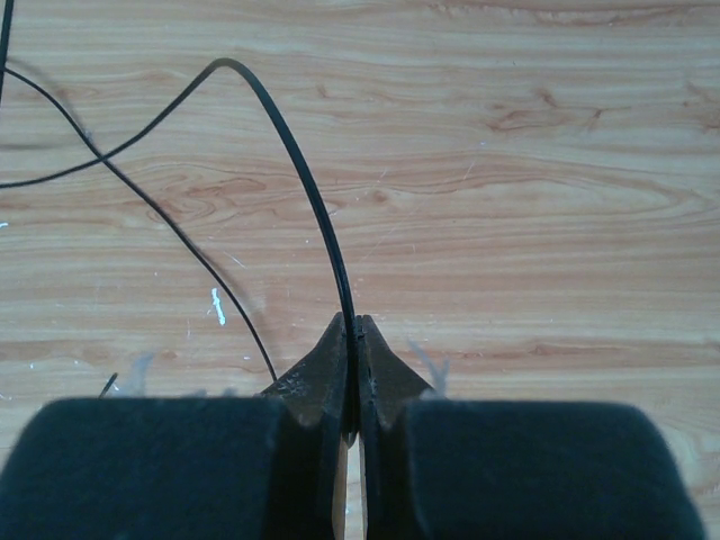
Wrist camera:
The spot at (707,201) or the spot at (449,411): which one is nearer the camera? Return JSON.
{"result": "spot at (449,411)"}
Tell me the distance from the viewpoint to the spot at (494,294). Use inches. Return JSON.
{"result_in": 12.4}
From the camera, how far is the spot at (478,66) (inches)? Return JSON.
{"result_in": 12.2}
What's the camera depth reading for the spot at (232,234) (inches)? Return JSON.
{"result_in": 12.0}
Distance between the spot at (478,66) and the spot at (600,322) please
Use inches. Return JSON.
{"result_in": 8.1}
